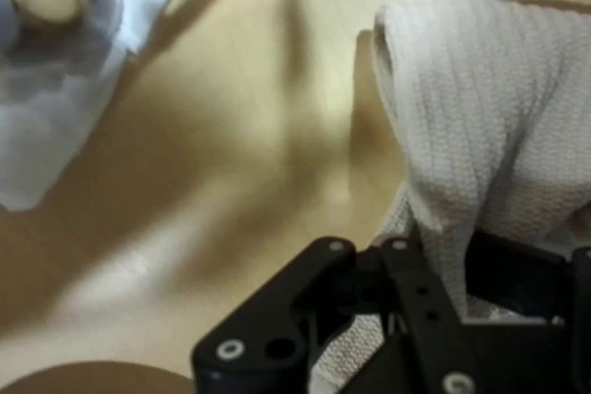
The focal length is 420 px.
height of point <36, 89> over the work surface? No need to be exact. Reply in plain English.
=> Relative to the work surface, the height of point <36, 89> is 0.00 metres.
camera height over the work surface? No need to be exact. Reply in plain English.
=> The camera is 0.18 metres above the work surface.
